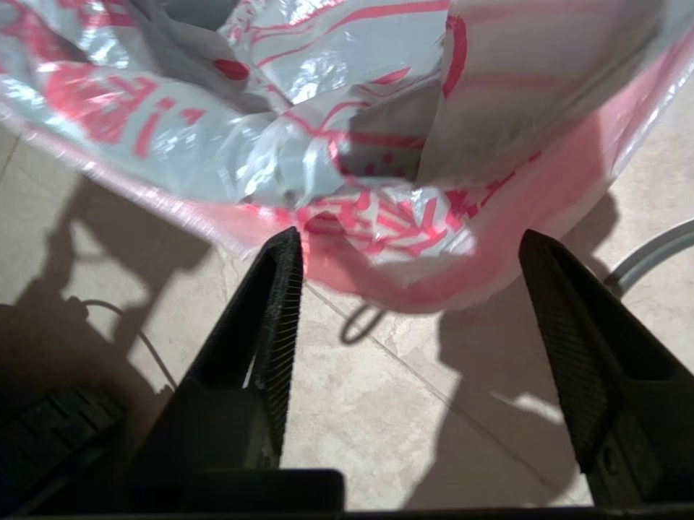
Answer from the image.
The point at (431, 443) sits 16.3 inches from the camera.
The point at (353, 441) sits 17.1 inches from the camera.
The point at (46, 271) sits 19.3 inches from the camera.
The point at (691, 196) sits 12.5 inches from the camera.
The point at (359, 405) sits 16.7 inches from the camera.
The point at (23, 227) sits 19.2 inches from the camera.
